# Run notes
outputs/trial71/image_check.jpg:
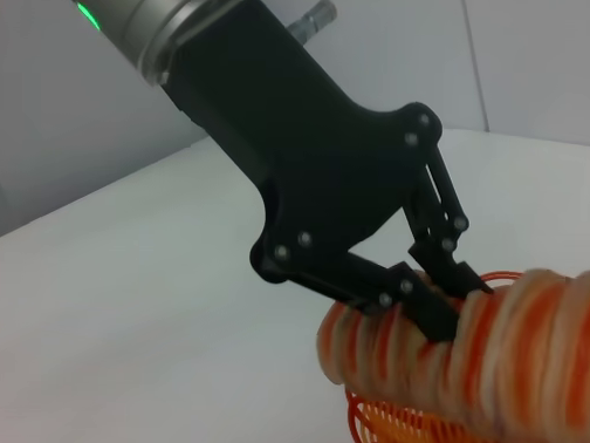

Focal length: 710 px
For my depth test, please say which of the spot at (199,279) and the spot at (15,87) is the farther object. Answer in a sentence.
Of the spot at (199,279) and the spot at (15,87), the camera is farther from the spot at (15,87).
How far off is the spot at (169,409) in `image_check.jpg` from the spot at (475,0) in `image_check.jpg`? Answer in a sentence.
distance from the spot at (475,0) in `image_check.jpg` to the spot at (169,409) in `image_check.jpg` is roughly 42 cm
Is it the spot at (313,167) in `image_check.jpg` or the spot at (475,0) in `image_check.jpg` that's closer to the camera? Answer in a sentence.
The spot at (313,167) in `image_check.jpg` and the spot at (475,0) in `image_check.jpg` differ in depth, and the closer of them is the spot at (313,167) in `image_check.jpg`.
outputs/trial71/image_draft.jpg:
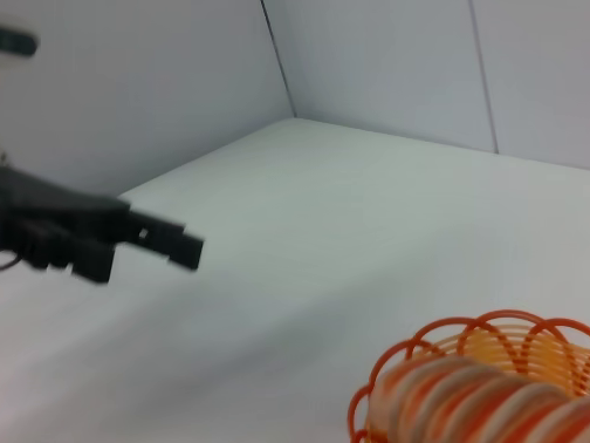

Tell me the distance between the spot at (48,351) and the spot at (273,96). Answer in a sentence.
From the spot at (48,351) to the spot at (273,96) it is 53 cm.
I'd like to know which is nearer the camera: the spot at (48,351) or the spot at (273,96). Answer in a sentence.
The spot at (48,351) and the spot at (273,96) differ in depth, and the closer of them is the spot at (48,351).
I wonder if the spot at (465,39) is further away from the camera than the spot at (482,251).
yes
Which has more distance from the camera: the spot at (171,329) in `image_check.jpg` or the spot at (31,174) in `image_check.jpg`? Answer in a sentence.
Measured from the camera, the farther of the spot at (31,174) in `image_check.jpg` and the spot at (171,329) in `image_check.jpg` is the spot at (31,174) in `image_check.jpg`.
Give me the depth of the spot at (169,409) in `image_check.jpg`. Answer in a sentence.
The image puts the spot at (169,409) in `image_check.jpg` at a depth of 45 cm.
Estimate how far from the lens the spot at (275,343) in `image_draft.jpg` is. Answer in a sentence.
The spot at (275,343) in `image_draft.jpg` lies at roughly 50 cm from the camera.
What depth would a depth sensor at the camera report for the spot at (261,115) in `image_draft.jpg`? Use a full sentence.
The distance from the camera to the spot at (261,115) in `image_draft.jpg` comes out to 101 cm.
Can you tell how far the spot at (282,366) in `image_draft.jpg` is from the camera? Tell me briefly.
The spot at (282,366) in `image_draft.jpg` sits 47 cm from the camera.
